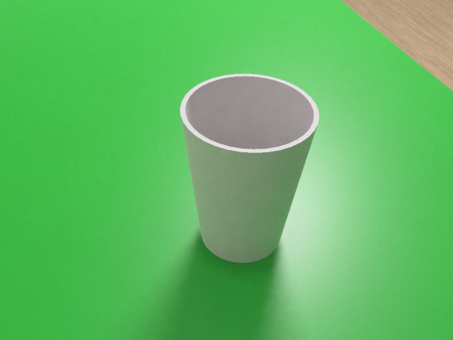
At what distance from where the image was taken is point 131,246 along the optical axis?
366 millimetres

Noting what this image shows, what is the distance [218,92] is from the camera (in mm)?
340

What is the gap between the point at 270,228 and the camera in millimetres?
337

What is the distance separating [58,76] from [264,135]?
0.27 meters

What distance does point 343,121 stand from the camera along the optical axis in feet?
1.61

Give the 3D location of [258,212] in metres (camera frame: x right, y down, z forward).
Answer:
(0.020, 0.026, 0.318)

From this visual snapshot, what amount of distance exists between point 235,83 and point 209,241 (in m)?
0.11

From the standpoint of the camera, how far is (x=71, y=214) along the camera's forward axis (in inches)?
15.26

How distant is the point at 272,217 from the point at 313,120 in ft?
0.22

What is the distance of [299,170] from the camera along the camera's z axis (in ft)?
1.03

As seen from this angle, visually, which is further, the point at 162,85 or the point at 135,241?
the point at 162,85

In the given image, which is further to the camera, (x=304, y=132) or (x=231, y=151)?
(x=304, y=132)

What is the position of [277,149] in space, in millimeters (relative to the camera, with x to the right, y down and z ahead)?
(28, -11, 282)

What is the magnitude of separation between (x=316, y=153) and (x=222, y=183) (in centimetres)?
17.1

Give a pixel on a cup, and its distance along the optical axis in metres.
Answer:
[245,178], 0.295 metres

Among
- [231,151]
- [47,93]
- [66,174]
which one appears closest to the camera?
[231,151]

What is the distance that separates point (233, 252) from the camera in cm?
35.0

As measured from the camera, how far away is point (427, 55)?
2.50 meters
